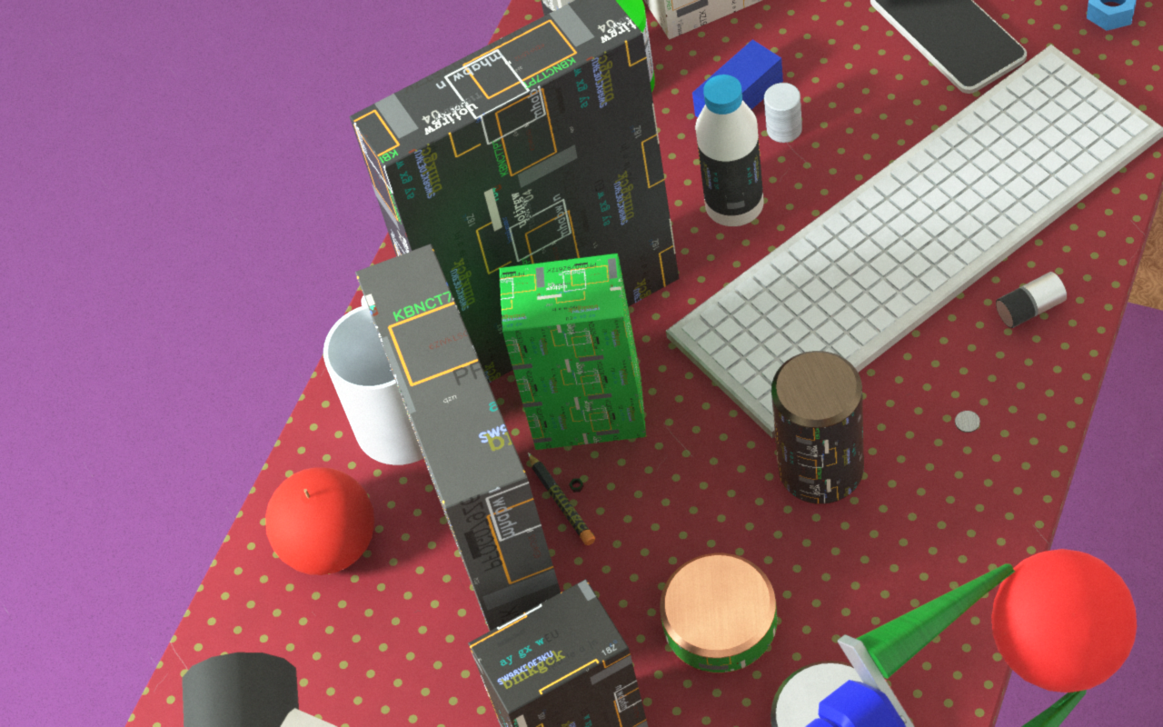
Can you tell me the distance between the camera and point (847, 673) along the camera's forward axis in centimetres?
149.4

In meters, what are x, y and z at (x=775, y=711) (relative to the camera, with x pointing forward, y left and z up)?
(1.486, -0.137, -0.246)

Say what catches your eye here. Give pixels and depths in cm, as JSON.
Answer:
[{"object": "can", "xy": [819, 426], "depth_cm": 151.1}]

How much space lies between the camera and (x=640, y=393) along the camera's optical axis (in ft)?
5.388

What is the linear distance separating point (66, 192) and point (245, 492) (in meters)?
0.610

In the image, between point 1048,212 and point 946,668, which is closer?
point 946,668

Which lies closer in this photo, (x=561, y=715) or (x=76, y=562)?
(x=561, y=715)

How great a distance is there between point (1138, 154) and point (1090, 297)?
0.149 metres

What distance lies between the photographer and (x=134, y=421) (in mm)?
2815

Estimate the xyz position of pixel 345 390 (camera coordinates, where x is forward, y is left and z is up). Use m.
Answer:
(1.597, 0.179, -0.020)

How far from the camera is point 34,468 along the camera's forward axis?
2.794 metres

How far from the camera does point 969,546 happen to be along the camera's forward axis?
5.169 feet

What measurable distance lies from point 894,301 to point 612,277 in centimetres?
27.0

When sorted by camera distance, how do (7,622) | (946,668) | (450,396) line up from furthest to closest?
(7,622) > (946,668) > (450,396)

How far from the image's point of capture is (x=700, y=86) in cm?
181.0

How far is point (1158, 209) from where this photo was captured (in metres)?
2.546

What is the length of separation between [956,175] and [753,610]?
441mm

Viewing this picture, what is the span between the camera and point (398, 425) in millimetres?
1629
